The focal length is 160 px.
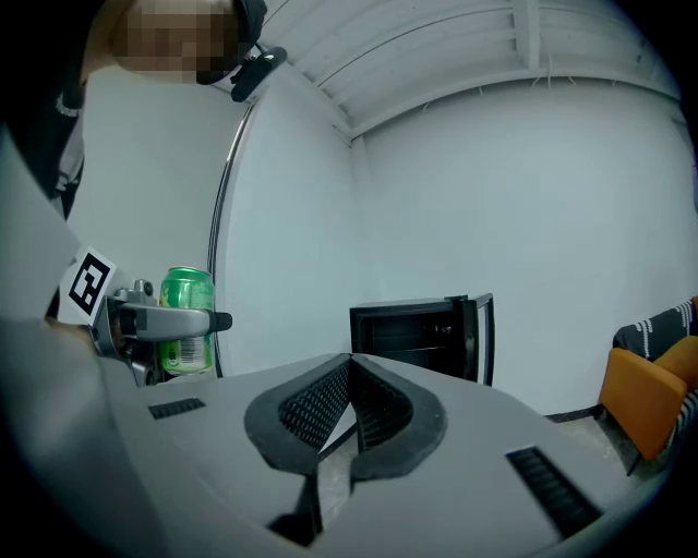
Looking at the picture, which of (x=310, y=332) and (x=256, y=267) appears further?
(x=310, y=332)

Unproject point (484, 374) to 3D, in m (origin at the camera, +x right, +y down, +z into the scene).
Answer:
(0.704, 0.510, 0.640)

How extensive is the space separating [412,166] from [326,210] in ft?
2.77

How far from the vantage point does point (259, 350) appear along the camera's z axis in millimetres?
616

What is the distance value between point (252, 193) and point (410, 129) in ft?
4.93

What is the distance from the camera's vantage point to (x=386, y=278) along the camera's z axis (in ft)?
4.29

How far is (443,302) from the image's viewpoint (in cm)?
49.5

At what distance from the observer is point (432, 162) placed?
3.571 ft

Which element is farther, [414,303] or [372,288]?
[372,288]

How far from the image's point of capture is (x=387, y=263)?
130.9 centimetres

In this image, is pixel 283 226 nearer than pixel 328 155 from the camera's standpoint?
Yes

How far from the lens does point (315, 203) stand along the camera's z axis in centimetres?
100.6

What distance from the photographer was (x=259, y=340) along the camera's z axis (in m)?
0.62

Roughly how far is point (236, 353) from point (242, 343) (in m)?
0.05

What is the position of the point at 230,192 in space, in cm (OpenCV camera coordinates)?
(-55.9, -39.7, 62.2)

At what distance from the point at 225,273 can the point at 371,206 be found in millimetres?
1219

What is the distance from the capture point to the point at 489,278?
0.89 meters

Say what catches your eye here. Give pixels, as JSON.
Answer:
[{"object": "can", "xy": [188, 289]}]
